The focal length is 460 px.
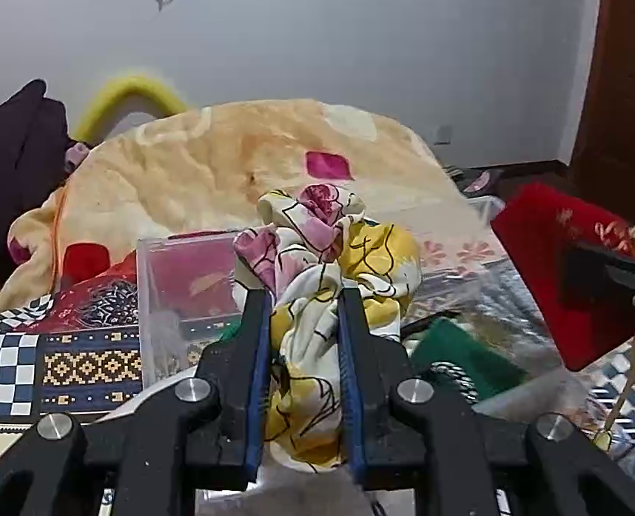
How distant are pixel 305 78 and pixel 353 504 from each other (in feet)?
5.150

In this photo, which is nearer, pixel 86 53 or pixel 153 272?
pixel 153 272

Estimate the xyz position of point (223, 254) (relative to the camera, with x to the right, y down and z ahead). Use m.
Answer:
(-0.057, -0.002, 0.276)

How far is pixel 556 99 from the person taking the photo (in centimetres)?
204.4

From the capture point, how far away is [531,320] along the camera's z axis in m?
0.234

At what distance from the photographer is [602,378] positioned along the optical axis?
27.7 centimetres

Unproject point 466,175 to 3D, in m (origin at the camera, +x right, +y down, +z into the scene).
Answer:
(0.559, -0.298, 1.619)

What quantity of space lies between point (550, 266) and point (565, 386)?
0.281 feet

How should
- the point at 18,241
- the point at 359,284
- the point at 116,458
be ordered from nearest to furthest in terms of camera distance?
the point at 116,458 → the point at 359,284 → the point at 18,241

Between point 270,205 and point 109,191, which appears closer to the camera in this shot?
point 270,205

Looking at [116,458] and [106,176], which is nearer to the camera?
[116,458]

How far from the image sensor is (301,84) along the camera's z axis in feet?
5.189

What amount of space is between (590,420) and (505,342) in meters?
0.098

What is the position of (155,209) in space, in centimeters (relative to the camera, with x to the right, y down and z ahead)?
(-26.2, -7.4, 70.0)

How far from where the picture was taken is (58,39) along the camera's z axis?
1193mm

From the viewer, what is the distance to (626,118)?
5.766 feet

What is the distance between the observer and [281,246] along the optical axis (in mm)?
138

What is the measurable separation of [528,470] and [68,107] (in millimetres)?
1637

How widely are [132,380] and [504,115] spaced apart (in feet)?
6.988

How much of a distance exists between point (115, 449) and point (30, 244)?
63.1 cm

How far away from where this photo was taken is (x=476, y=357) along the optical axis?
0.747 ft

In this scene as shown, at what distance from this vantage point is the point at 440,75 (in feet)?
5.734

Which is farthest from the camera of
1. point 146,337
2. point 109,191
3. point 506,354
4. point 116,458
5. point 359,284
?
point 109,191
